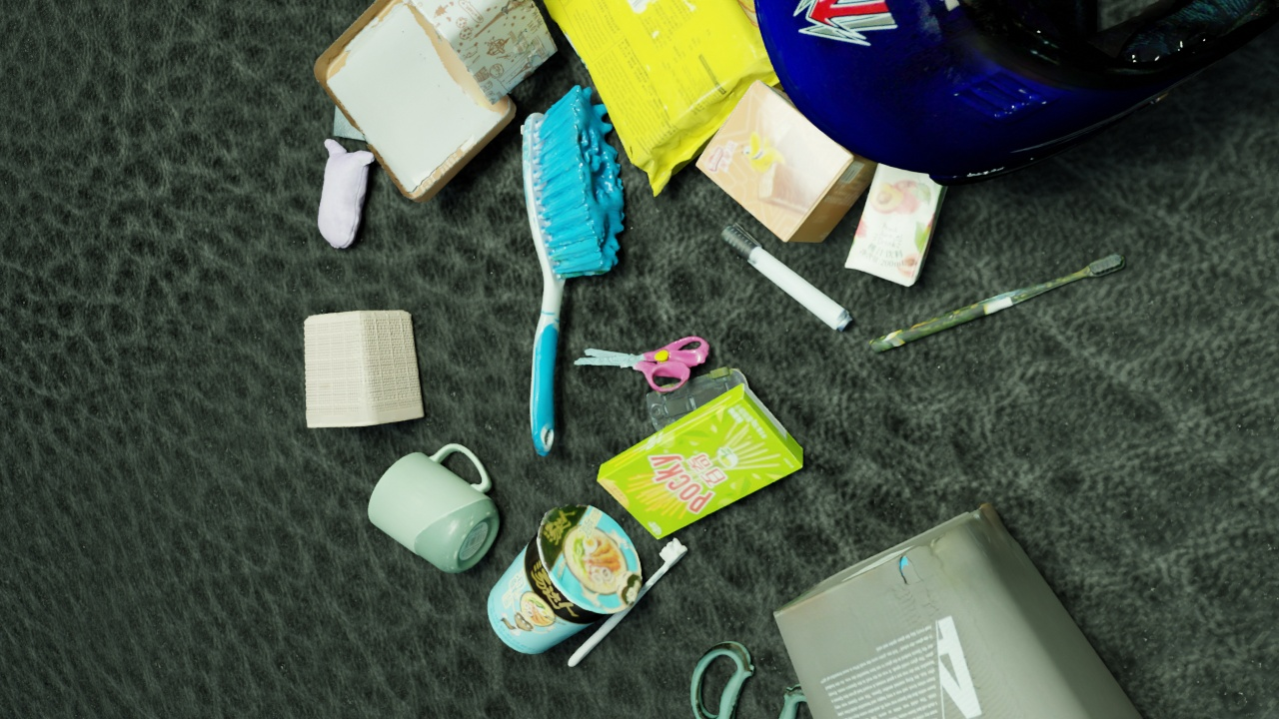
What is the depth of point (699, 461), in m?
0.76
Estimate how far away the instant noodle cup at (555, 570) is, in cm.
83.6
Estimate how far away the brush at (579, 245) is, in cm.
81.3
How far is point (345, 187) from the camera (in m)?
0.92
